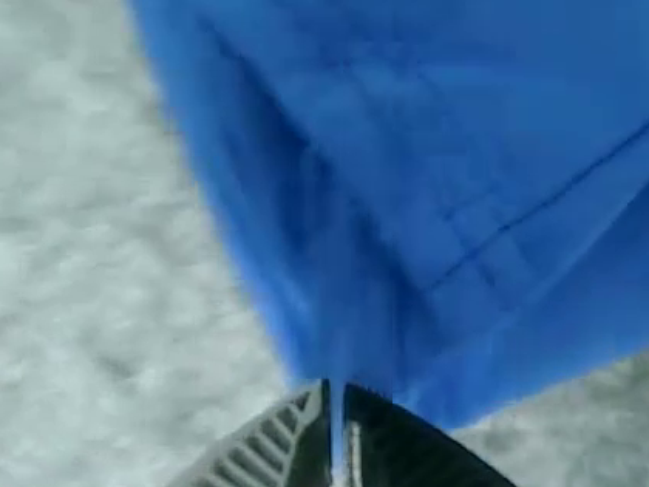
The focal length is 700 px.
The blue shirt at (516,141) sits 13.5 cm from the camera.
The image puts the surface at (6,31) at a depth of 13.7 cm.
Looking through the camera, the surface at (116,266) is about 15.2 cm away.
